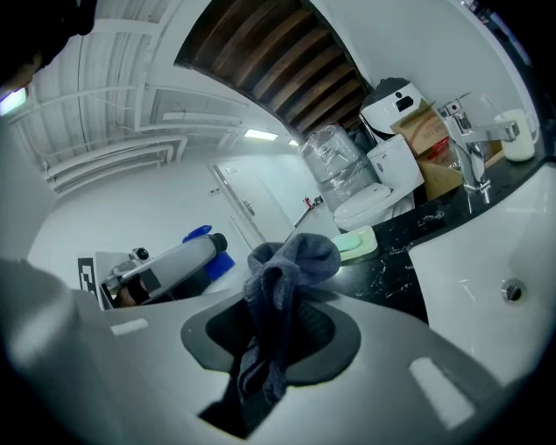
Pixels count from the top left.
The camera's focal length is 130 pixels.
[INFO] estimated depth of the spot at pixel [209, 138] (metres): 2.06
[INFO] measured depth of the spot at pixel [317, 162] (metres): 1.16
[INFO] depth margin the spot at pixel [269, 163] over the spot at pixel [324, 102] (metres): 1.99
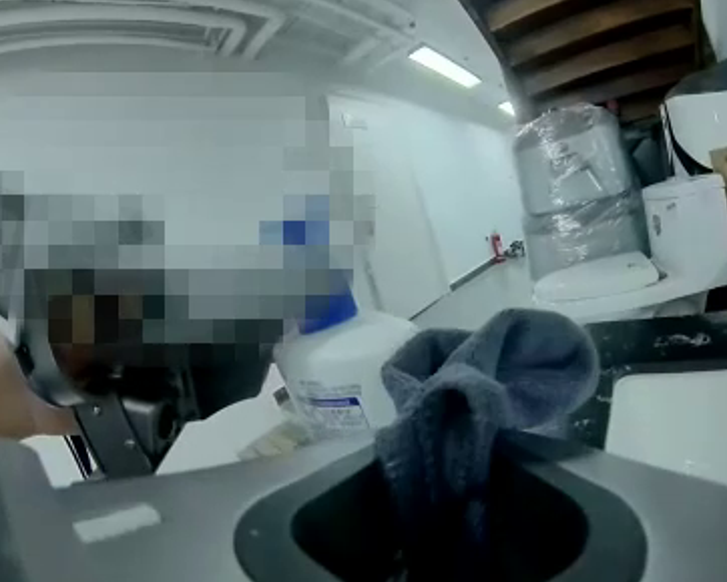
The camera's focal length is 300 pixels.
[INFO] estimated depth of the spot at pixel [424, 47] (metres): 2.07
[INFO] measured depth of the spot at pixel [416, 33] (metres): 2.12
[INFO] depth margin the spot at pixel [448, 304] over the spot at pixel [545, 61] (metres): 1.60
